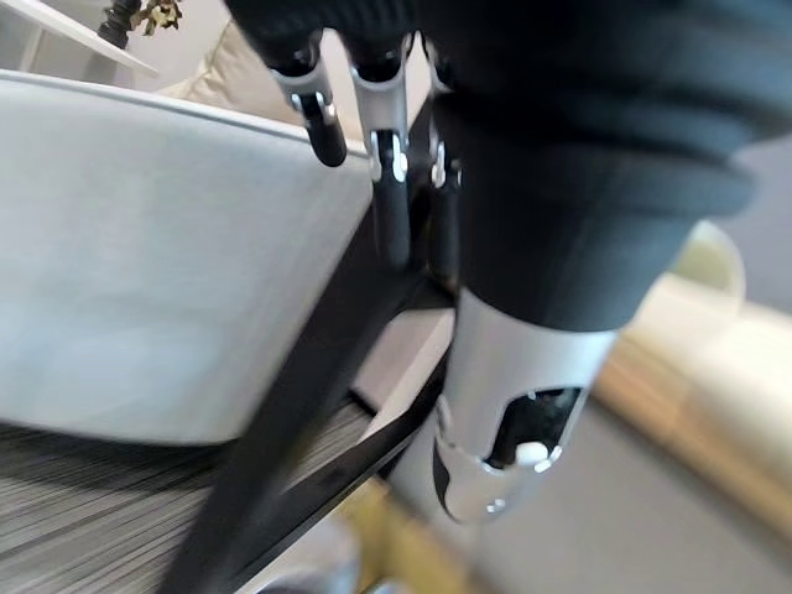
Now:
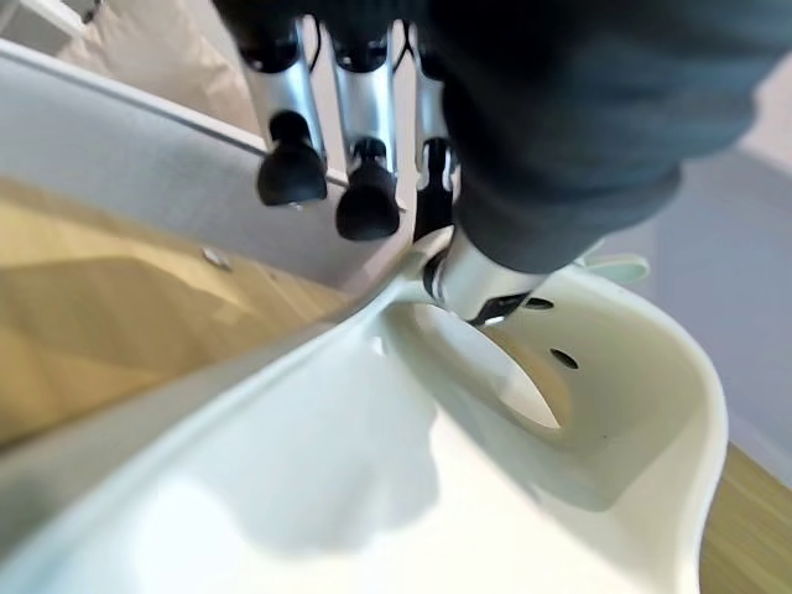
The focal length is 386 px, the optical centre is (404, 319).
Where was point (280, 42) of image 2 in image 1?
on the gripper
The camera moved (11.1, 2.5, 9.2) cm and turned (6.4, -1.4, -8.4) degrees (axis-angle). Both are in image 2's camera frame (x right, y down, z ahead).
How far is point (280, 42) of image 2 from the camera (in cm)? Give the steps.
Same point in image 1: it moves with the camera, so can't triangulate
Depth by eye ≈ 10.6 cm
